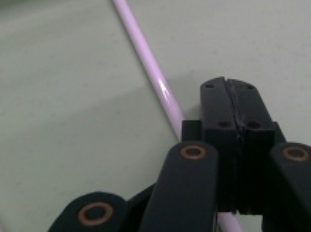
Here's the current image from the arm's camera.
Please identify which of point (243, 119) and point (20, 30) is nearest the camera. Return JSON.

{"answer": "point (243, 119)"}

How far away does point (259, 134) sit from the point where this was shot, in cm? Return JSON.

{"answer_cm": 7.7}

Would you say point (290, 214) sits under 3 centimetres away from the camera? Return JSON.

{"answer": false}

I want to know how far point (212, 150) is from the camera. Measure in cm. Return JSON.

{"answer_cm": 7.4}

How far away does point (189, 130) sit from the point where this was shot, in cm? Return JSON.

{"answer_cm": 8.9}

How much is the distance from point (290, 214) to point (212, 150), in cm? Return JSON.

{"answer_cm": 2.2}

Judging from the image, how far is point (304, 193) from point (20, 30), in cm? Return JSON.

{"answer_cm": 12.1}

